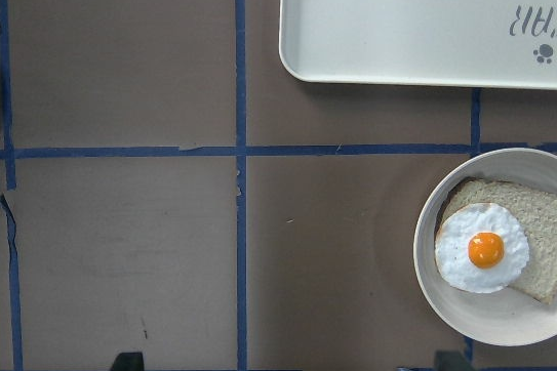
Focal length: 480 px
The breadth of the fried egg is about 92 millimetres.
